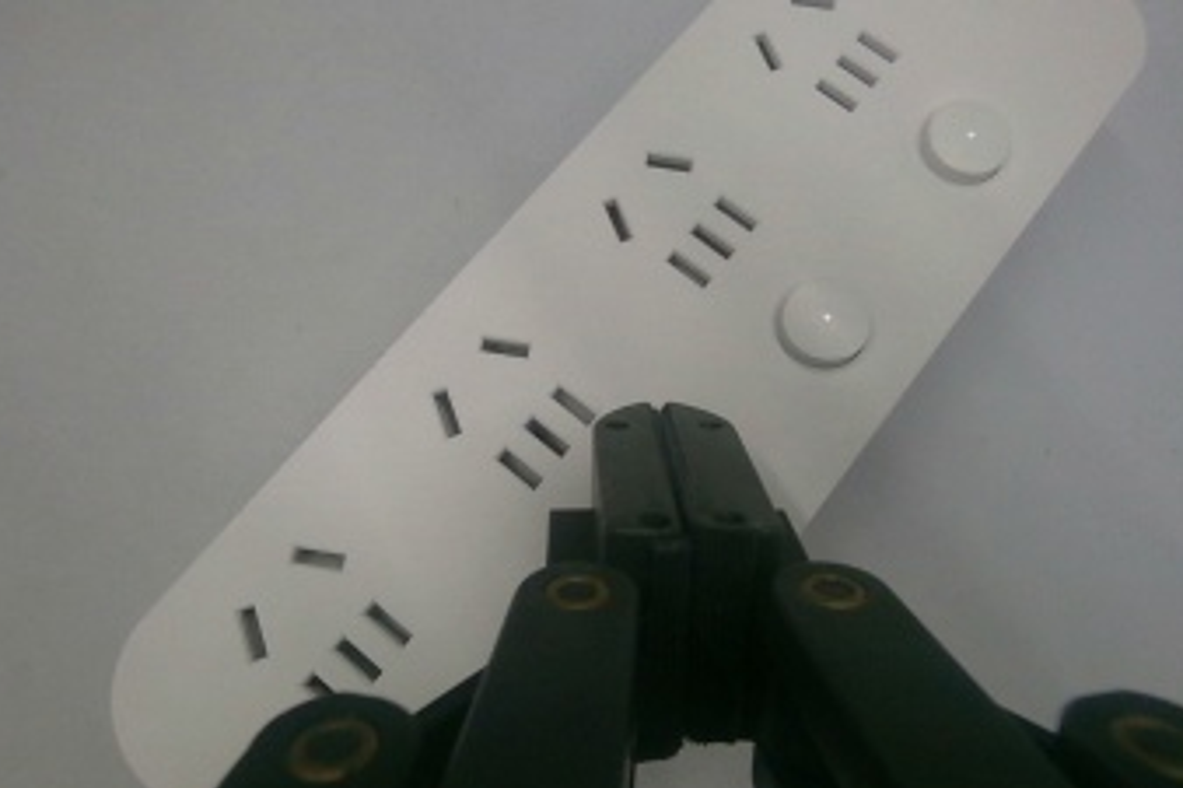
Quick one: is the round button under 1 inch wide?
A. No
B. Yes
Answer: B
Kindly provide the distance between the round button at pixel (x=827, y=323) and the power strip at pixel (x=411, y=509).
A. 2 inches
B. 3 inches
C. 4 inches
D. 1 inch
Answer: B
